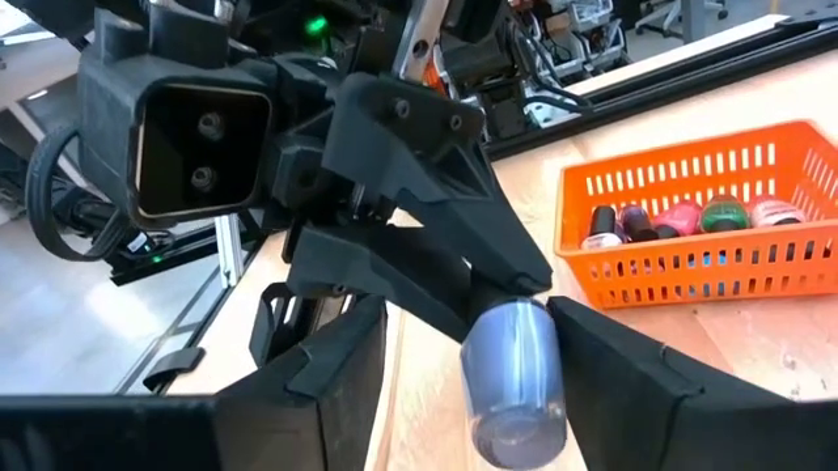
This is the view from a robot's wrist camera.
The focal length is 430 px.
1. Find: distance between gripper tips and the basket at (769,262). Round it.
0.20 metres
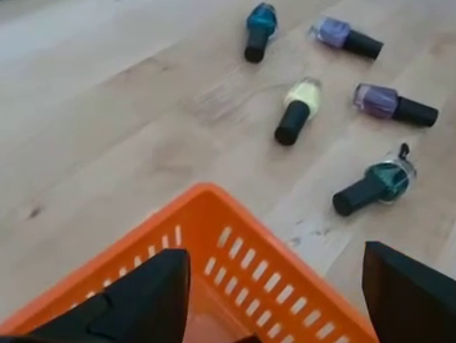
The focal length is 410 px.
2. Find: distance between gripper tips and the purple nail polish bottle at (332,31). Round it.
0.29 metres
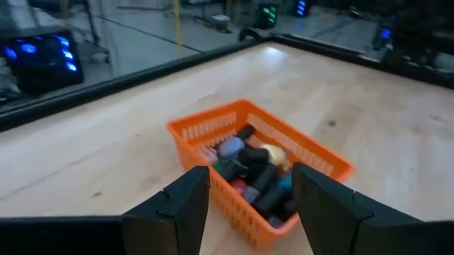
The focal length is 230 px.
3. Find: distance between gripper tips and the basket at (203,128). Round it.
0.16 metres
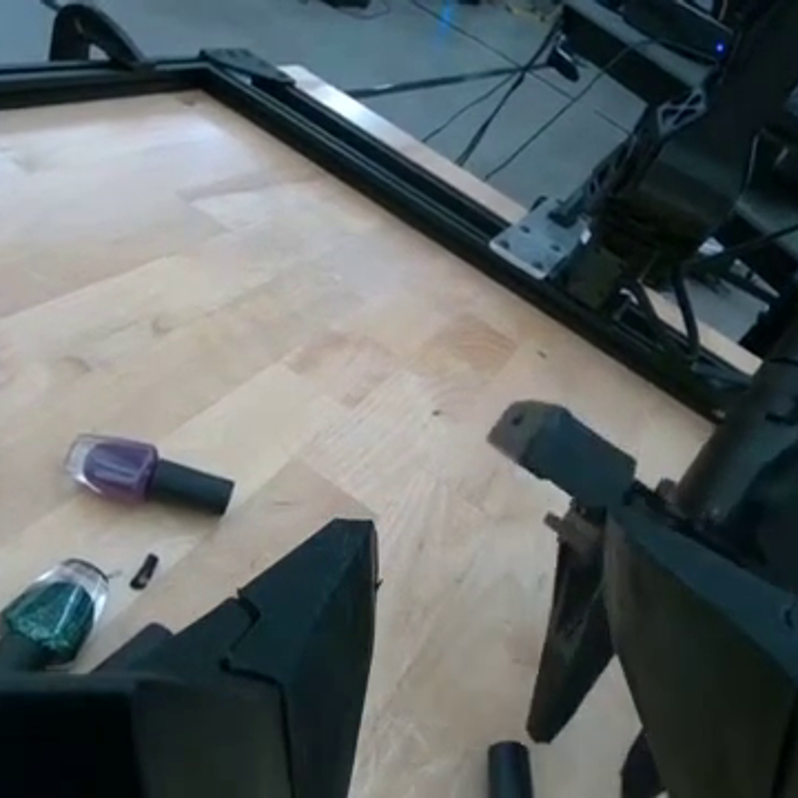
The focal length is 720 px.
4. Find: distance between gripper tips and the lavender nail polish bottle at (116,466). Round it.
0.21 metres
